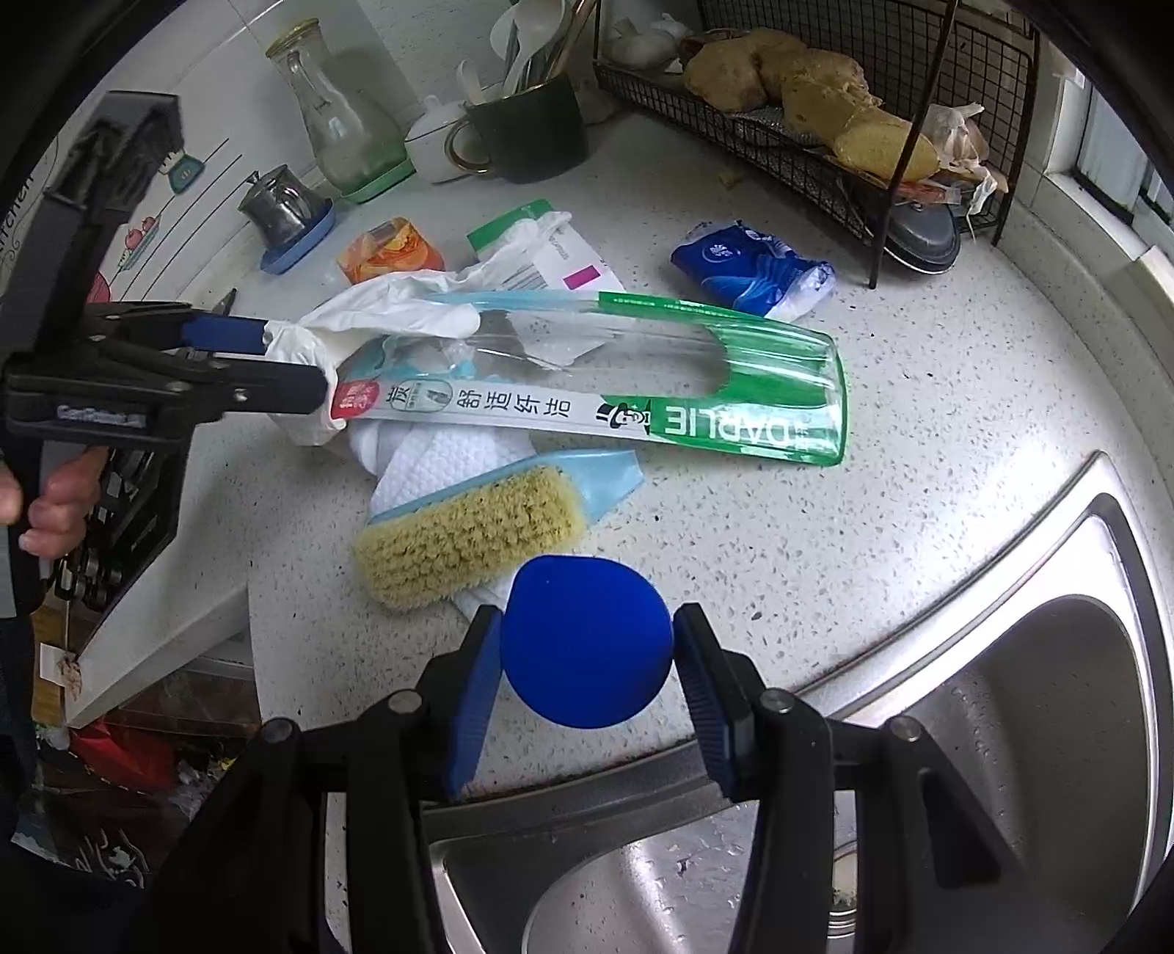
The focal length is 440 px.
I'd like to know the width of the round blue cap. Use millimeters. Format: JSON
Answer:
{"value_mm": 41}
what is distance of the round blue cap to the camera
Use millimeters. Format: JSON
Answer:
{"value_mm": 101}
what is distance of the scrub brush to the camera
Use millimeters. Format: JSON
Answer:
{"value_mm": 147}
